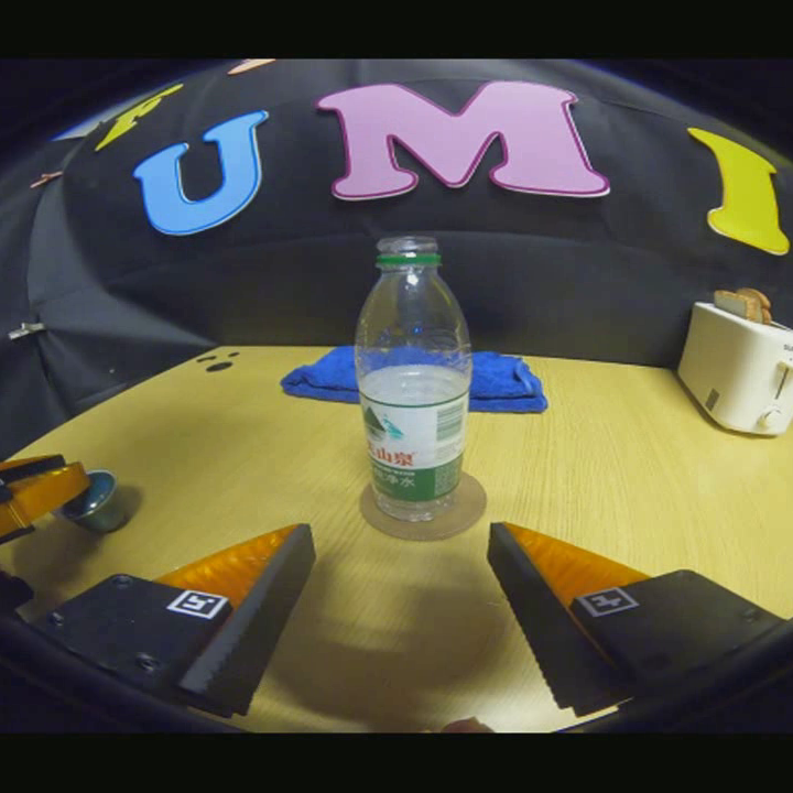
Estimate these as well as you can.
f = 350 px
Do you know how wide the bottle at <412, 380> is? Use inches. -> 2.5in
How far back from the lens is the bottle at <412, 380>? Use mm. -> 180mm
